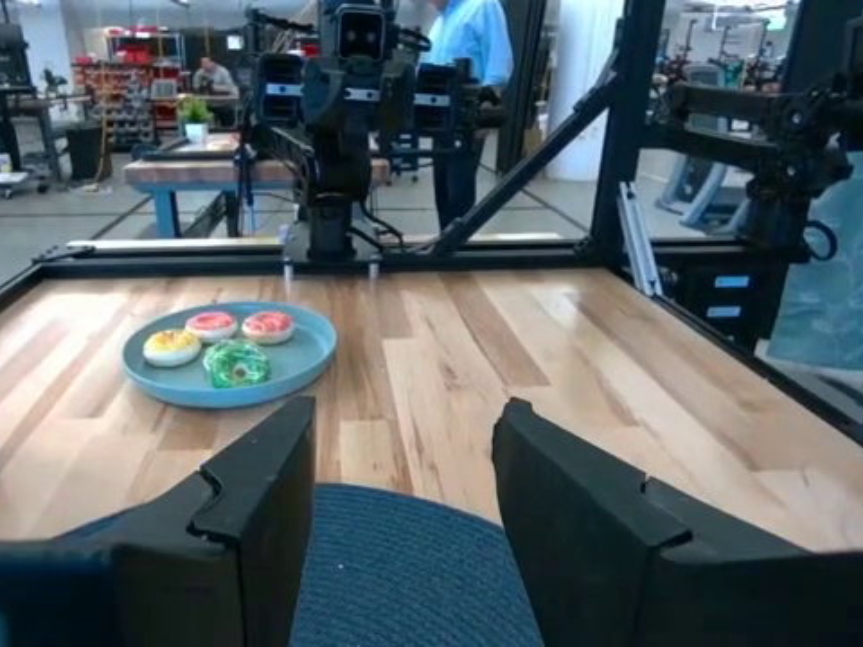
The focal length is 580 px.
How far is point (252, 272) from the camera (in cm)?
77.3
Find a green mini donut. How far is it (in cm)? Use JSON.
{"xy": [236, 362], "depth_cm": 49.5}
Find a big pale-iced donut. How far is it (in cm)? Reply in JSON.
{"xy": [211, 324], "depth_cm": 56.5}
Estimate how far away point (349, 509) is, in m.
0.346
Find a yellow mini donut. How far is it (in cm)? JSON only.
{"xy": [171, 347], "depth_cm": 52.1}
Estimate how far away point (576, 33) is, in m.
3.986
